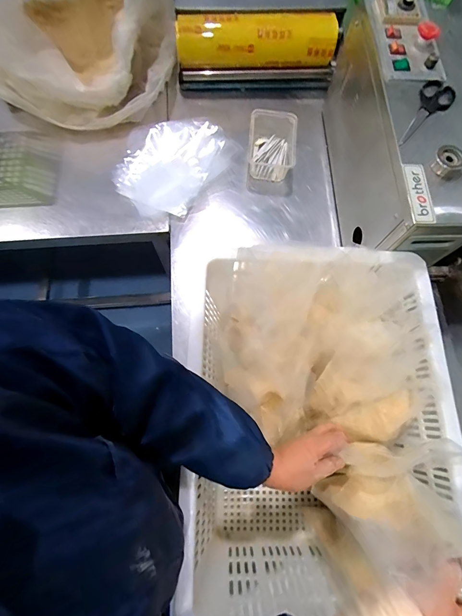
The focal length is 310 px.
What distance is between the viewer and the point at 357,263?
1.673 feet

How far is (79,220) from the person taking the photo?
737 mm

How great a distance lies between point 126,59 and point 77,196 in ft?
1.156

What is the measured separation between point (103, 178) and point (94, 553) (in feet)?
2.532

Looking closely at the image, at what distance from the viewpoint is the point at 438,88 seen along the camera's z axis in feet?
1.737

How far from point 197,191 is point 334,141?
381 millimetres

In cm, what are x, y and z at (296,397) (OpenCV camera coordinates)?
(10.9, 14.9, 51.0)

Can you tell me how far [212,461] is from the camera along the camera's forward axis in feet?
1.201

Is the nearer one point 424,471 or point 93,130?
point 424,471

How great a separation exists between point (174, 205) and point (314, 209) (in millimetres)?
346

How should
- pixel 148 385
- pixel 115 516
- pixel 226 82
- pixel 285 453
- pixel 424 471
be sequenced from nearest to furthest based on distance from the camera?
pixel 115 516 < pixel 148 385 < pixel 285 453 < pixel 424 471 < pixel 226 82

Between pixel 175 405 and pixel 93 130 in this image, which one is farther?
pixel 93 130

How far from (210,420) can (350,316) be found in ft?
0.926

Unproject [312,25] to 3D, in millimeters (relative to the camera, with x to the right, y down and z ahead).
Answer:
(198, -683, 737)

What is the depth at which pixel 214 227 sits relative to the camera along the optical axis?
29.25 inches

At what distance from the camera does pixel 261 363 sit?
0.510m

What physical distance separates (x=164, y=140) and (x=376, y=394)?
2.444 ft

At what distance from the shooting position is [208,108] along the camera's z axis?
33.02 inches

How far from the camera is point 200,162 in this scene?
766mm

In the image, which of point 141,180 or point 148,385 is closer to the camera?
point 148,385

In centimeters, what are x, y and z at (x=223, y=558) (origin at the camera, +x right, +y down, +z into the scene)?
(-1.3, 39.7, 48.5)

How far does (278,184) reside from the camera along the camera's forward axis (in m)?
0.778

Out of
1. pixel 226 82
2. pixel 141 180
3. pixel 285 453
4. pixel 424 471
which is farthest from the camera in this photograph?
pixel 226 82
